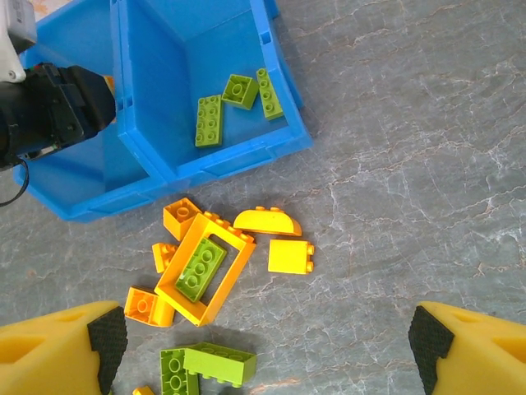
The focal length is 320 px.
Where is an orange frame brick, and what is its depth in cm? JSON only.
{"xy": [207, 224], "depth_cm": 34.9}
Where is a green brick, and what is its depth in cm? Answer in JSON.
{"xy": [198, 273], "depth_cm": 35.0}
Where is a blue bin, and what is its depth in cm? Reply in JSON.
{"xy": [170, 53], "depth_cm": 39.3}
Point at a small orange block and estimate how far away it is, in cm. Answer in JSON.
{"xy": [145, 308], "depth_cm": 36.0}
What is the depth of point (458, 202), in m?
0.29
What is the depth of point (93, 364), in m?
0.08
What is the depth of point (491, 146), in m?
0.29
